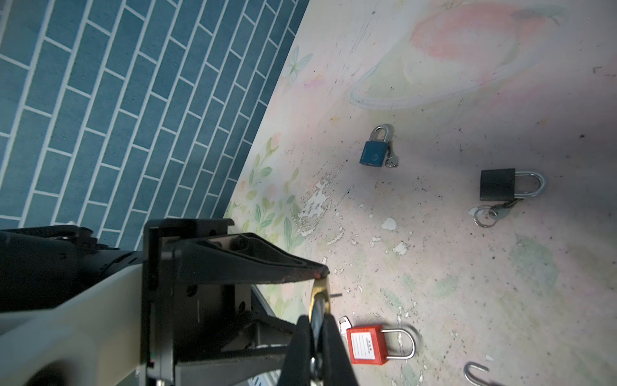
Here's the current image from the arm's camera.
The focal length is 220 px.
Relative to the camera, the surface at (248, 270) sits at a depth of 0.12 meters.
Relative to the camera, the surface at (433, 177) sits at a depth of 0.28 meters.
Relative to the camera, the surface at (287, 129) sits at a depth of 0.54 meters.
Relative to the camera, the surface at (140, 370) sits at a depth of 0.12 meters.
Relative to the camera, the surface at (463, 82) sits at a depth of 0.29 meters.
